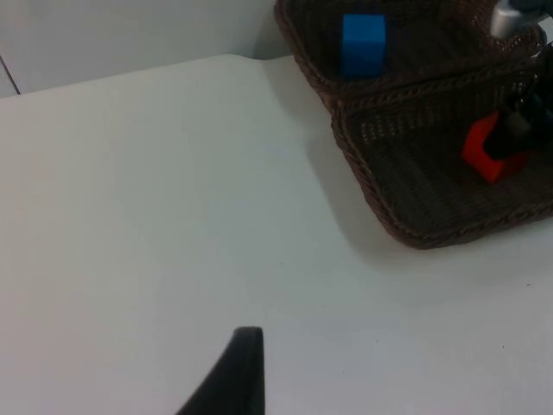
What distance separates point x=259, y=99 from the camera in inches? Point x=259, y=99 sits 26.0 inches from the camera.
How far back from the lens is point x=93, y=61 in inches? The depth of point x=93, y=61 is 26.0 inches.
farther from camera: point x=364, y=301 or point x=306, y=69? Checking point x=364, y=301 against point x=306, y=69, the farther from the camera turns out to be point x=306, y=69.
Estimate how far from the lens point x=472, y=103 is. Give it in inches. Measured from the camera, point x=472, y=103 is 23.6 inches away.
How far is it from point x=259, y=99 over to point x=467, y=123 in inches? Measured in 3D, the distance from point x=259, y=99 to point x=467, y=123 is 9.8 inches.
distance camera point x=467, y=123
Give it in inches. In this image, the depth of point x=467, y=123 is roughly 24.1 inches.
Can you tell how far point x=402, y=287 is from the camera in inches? The camera is separated from point x=402, y=287 by 20.0 inches.
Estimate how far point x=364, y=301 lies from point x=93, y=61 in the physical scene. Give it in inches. The distance from point x=93, y=61 to point x=364, y=301 is 17.4 inches.
